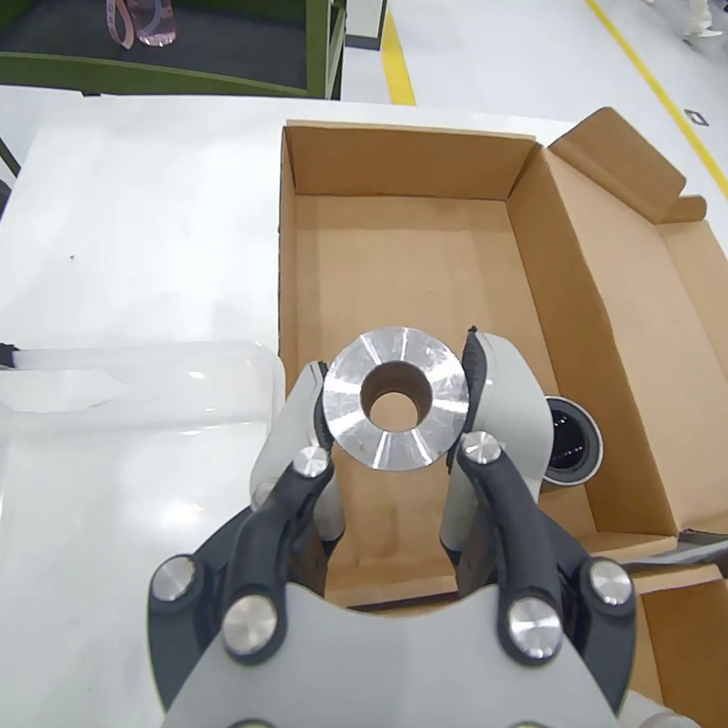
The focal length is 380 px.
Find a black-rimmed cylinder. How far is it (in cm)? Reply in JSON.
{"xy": [571, 440], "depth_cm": 22.4}
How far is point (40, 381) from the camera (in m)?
0.176
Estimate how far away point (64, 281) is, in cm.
28.1
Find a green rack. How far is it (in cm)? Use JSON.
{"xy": [147, 73], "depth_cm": 59.0}
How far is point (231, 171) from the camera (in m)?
0.346
